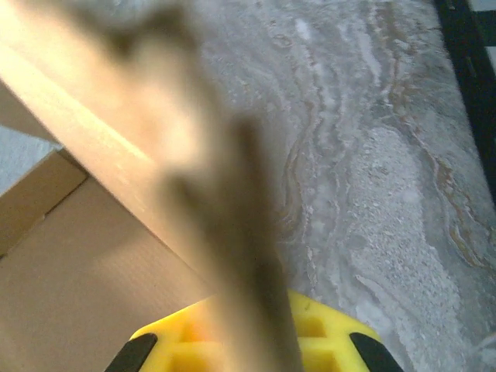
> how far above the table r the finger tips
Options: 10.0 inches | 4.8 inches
4.8 inches
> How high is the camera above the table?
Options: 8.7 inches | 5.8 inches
8.7 inches
